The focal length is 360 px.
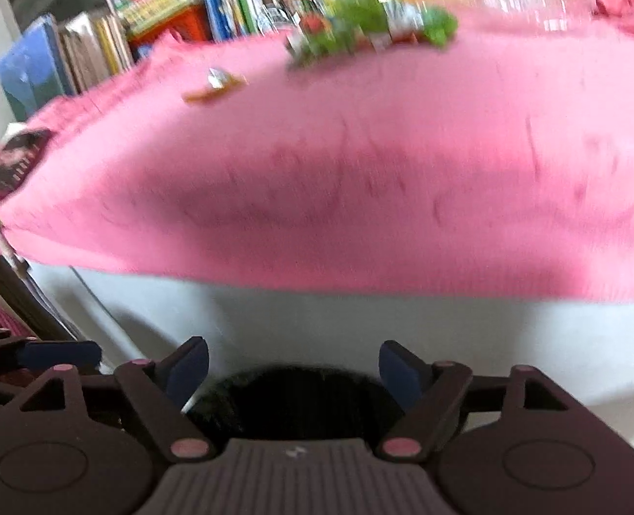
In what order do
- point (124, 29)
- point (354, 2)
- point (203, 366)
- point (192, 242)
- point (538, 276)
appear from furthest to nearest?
point (124, 29) → point (354, 2) → point (192, 242) → point (538, 276) → point (203, 366)

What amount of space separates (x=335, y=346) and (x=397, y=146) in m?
0.235

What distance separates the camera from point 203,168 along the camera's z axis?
0.611 ft

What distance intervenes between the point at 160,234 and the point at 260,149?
0.100 m

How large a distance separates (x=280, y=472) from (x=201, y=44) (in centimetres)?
85.2

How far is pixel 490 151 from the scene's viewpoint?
129mm

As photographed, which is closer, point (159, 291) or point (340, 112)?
point (340, 112)

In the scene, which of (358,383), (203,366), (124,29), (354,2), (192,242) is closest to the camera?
(203,366)

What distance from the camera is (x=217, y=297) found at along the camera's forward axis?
35.1cm

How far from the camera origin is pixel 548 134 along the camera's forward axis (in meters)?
0.125

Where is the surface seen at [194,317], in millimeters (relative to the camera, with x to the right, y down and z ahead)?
(-142, 70, 402)

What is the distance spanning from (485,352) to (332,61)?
0.950ft

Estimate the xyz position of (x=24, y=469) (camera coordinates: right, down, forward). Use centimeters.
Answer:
(-4.7, 3.5, 3.7)

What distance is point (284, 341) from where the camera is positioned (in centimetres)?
36.4

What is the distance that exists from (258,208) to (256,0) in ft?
2.355

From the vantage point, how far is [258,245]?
19.9 centimetres

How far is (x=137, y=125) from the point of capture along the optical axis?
0.332m

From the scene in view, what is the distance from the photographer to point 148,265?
10.00 inches

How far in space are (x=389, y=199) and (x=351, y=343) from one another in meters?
0.200

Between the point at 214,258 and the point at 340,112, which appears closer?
the point at 340,112

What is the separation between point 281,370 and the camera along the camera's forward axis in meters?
0.394

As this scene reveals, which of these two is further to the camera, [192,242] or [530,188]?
[192,242]

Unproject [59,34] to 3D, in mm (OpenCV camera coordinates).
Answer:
(-525, -466, 502)
